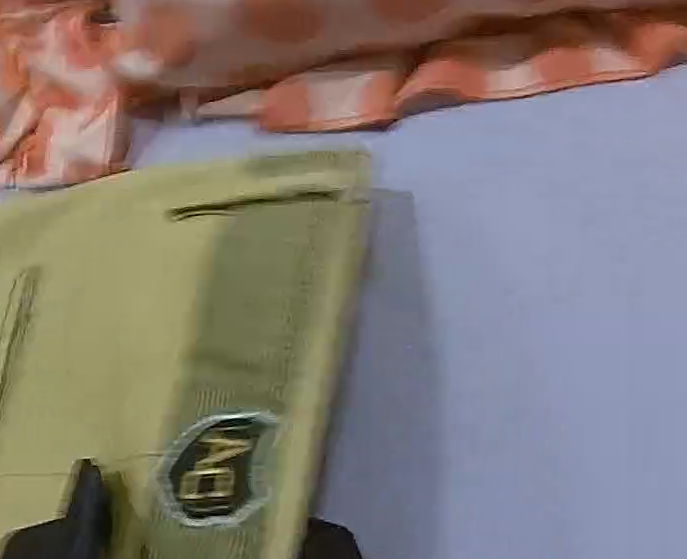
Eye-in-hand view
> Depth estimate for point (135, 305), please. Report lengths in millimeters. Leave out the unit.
148
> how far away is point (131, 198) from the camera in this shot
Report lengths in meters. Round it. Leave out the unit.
0.17
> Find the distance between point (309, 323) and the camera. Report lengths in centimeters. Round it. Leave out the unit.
13
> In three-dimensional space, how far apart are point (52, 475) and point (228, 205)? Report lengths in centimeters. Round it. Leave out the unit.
8
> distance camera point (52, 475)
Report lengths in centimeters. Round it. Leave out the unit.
13
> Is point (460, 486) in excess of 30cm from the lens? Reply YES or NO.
NO
